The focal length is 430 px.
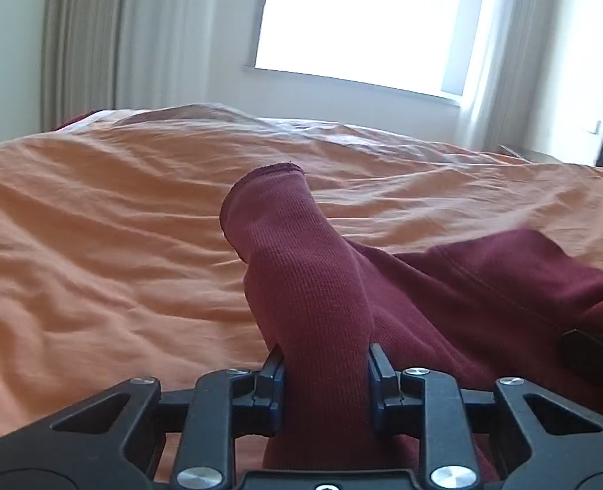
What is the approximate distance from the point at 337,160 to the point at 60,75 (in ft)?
7.810

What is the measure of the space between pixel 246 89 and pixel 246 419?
8.781ft

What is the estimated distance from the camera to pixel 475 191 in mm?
717

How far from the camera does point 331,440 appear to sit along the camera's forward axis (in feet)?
0.385

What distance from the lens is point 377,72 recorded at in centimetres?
295.6

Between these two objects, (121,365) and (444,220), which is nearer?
(121,365)

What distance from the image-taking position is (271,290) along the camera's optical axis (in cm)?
14.7

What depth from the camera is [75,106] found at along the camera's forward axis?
7.741 feet

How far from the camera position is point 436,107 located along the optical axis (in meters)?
2.690

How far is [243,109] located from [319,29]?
0.856m

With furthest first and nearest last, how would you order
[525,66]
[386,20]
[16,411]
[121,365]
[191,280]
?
[386,20]
[525,66]
[191,280]
[121,365]
[16,411]

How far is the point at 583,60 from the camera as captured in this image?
193.8 cm

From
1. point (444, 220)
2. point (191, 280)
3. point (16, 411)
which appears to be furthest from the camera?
point (444, 220)

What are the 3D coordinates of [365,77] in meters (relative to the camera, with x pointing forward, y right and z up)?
(2.892, 0.442, 1.188)

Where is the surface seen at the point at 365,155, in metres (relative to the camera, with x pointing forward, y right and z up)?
(0.744, 0.111, 0.157)

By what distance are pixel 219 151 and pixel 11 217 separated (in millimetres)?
299

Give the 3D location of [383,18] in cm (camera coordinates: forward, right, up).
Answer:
(283.1, 57.9, 165.9)

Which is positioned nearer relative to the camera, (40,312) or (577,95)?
(40,312)

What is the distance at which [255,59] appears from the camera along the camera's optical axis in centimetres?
248.8

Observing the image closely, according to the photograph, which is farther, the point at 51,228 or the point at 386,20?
the point at 386,20

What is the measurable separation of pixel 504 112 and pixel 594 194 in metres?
2.045

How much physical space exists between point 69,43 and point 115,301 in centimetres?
256.6

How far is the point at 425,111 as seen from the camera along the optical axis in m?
2.700
